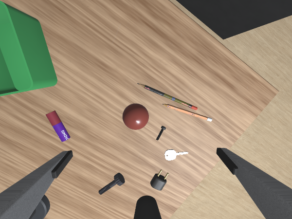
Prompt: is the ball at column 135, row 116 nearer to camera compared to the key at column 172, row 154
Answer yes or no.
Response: Yes

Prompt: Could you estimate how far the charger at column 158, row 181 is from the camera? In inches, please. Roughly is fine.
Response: That's 16 in.

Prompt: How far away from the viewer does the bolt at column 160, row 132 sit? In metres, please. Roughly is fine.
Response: About 0.40 m.

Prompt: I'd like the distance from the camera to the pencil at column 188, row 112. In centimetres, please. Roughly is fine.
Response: It's roughly 39 cm from the lens.

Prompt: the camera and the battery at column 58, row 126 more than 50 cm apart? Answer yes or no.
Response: No

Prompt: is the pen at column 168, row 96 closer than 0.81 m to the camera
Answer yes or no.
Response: Yes

